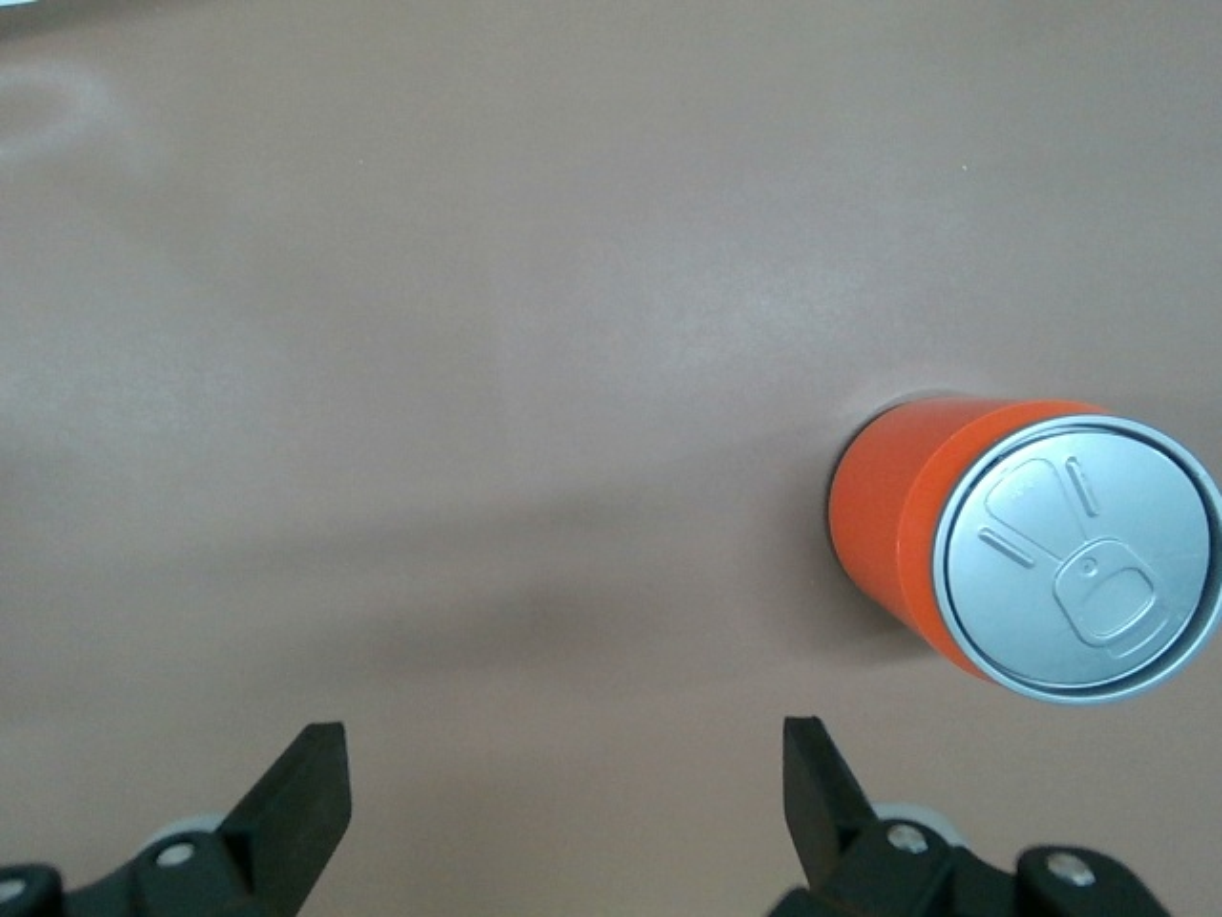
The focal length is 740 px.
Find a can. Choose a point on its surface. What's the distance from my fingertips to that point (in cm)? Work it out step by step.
Where the fingertips would meet: at (567, 730), depth ~ 16.4 cm
Can: at (1041, 535), depth ~ 41.1 cm
Forward = object depth - fingertip depth = 41.1 - 16.4 = 24.7 cm
Right of the fingertips ~ 25.0 cm
Down from the fingertips ~ -1.8 cm
Total distance = sqrt(forward**2 + right**2 + down**2) = sqrt(24.7**2 + 25.0**2 + (-1.8)**2) = 35.2 cm
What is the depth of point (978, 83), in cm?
58.4
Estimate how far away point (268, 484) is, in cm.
63.7
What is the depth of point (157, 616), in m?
0.65
